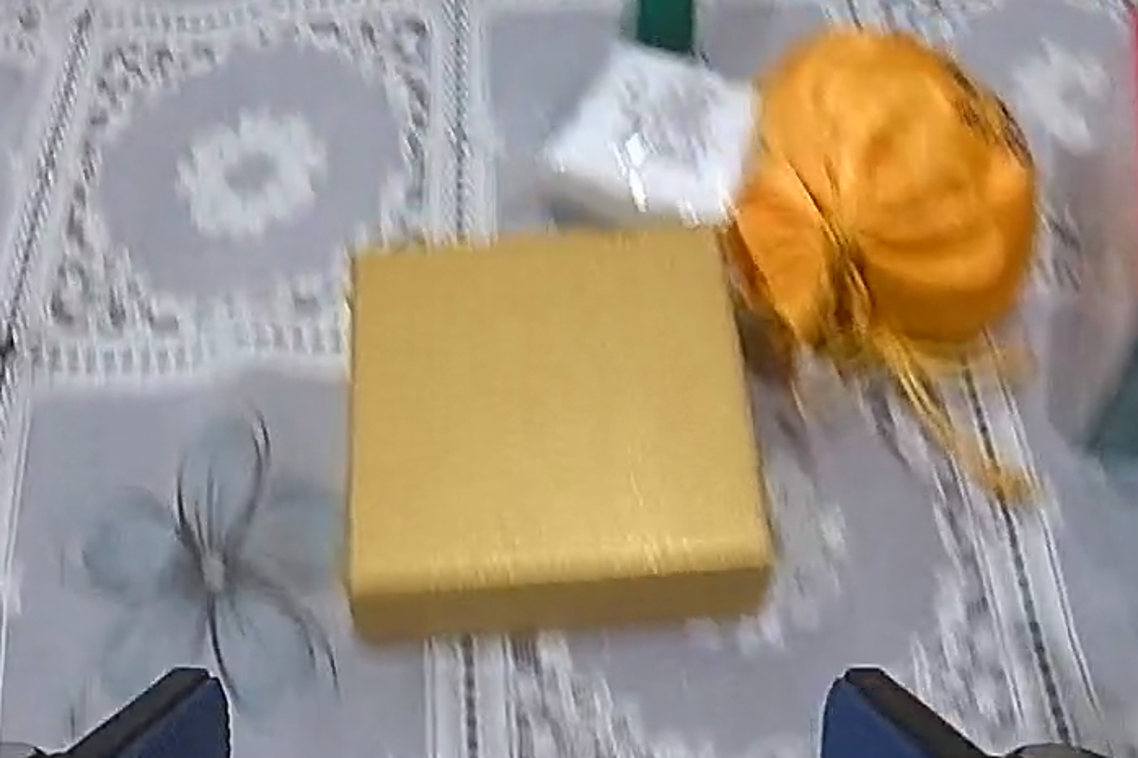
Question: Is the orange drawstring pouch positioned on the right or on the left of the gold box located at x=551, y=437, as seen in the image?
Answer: Right.

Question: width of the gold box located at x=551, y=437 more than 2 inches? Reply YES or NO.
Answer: YES.

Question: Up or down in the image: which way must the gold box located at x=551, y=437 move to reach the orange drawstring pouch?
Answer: Up.

